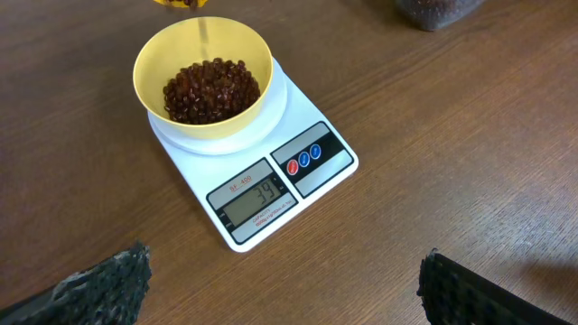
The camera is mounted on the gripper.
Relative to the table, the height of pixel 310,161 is 2cm.
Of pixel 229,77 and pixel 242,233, pixel 229,77 is higher.
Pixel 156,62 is 7cm above the table.
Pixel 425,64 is 0cm above the table.
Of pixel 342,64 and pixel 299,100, pixel 342,64 is lower.
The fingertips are 18cm off the table.
